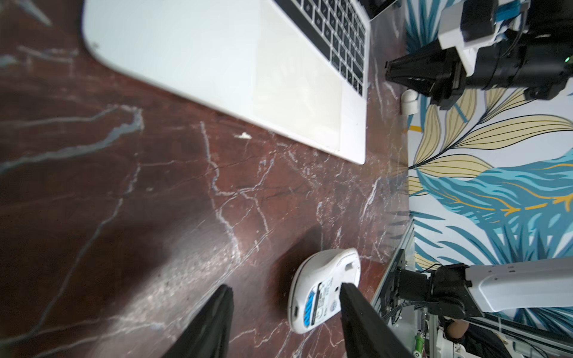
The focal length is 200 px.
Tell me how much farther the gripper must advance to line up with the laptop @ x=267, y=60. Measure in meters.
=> 0.114
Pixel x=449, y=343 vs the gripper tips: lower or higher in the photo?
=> Lower
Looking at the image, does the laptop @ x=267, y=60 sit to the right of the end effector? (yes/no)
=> No
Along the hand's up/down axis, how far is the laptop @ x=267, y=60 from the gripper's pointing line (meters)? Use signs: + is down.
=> -0.094
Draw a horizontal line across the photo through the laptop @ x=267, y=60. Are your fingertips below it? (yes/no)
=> Yes
